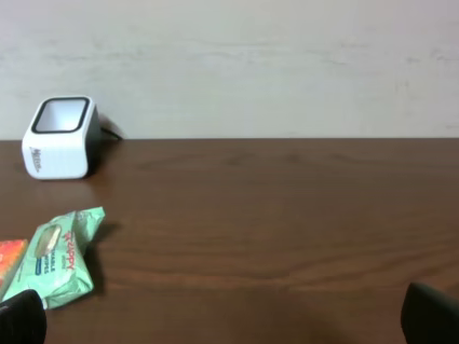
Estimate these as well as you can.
fingertip-to-teal packet lateral offset (mm; use signs: + is right)	-138
